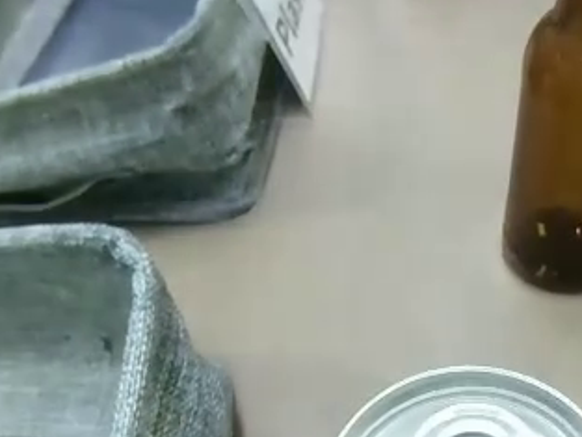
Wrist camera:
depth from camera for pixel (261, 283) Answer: 0.306 m
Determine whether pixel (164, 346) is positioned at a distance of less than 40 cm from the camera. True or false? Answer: true
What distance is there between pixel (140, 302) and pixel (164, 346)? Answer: 0.017 m
